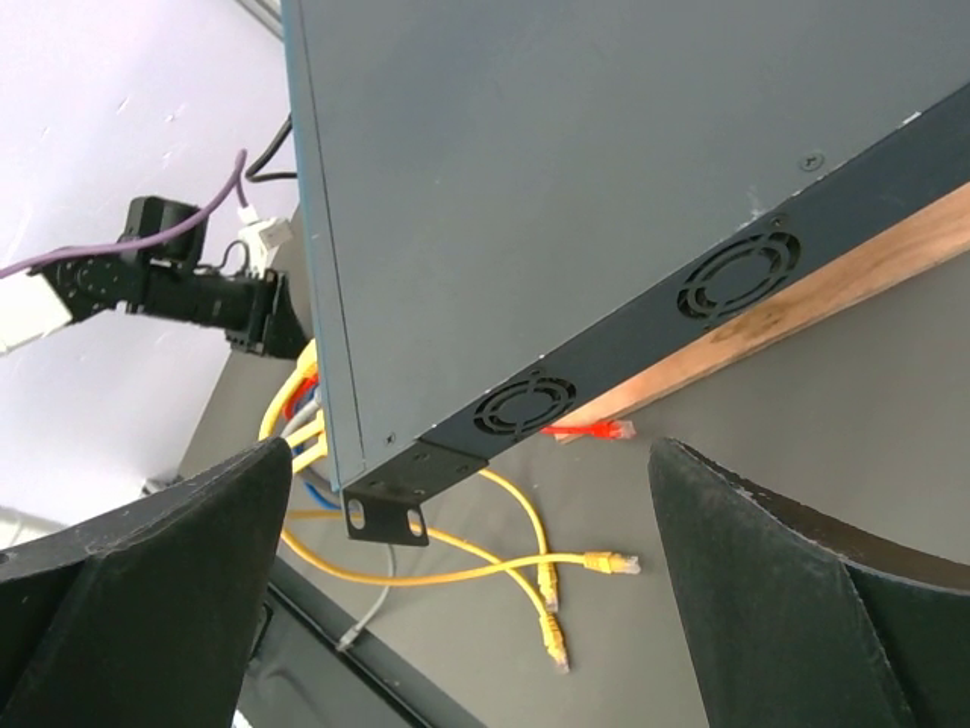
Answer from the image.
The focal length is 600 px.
from the fingertips, is the wooden board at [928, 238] under 60 centimetres away yep
The yellow plug at [603, 561] — depth? 45.0 centimetres
What lateral correction lines the TCP up with the yellow plug at [603, 561]? right 9.5 centimetres
